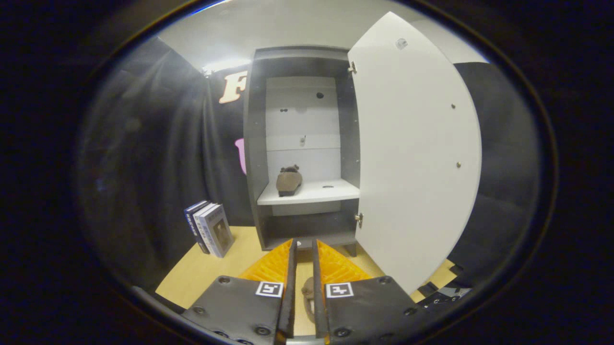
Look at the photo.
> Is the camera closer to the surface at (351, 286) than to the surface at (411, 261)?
yes
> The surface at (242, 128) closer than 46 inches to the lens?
yes
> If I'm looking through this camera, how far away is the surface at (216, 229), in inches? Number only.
21.3
